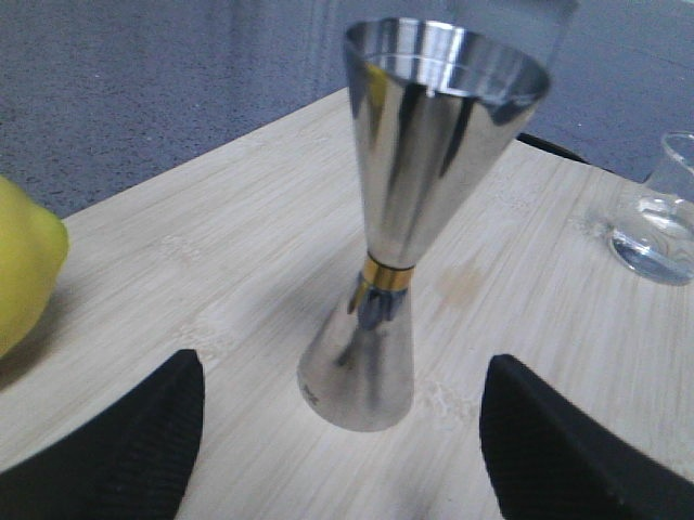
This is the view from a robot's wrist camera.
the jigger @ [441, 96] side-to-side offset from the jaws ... 0.7 in right.
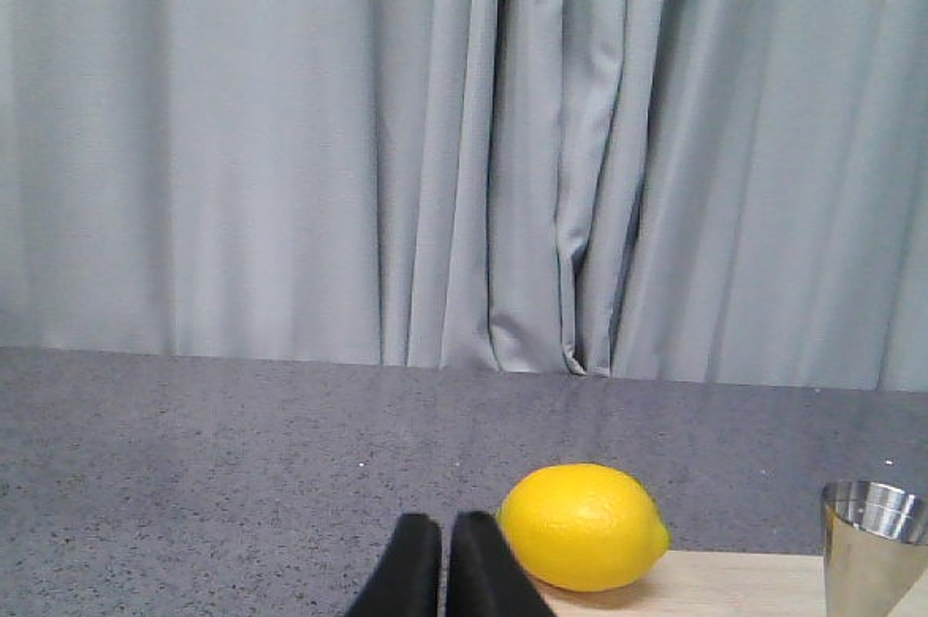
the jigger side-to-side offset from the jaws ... 7.0 in right.
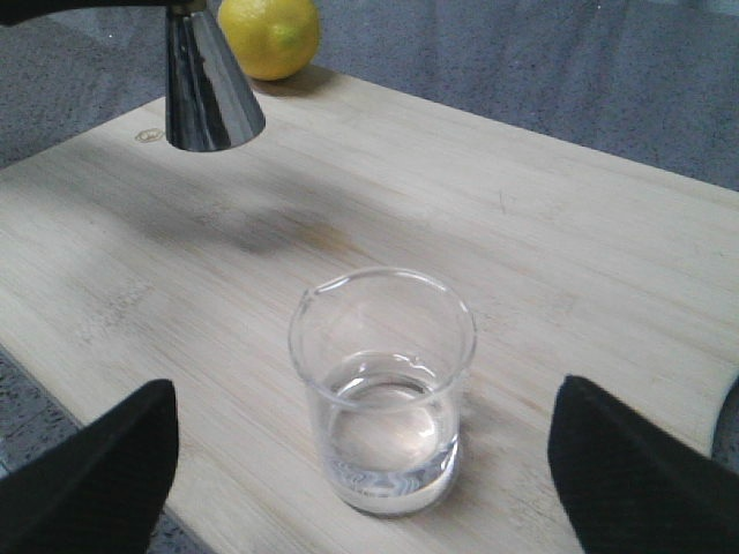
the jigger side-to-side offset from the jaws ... 2.4 in left.
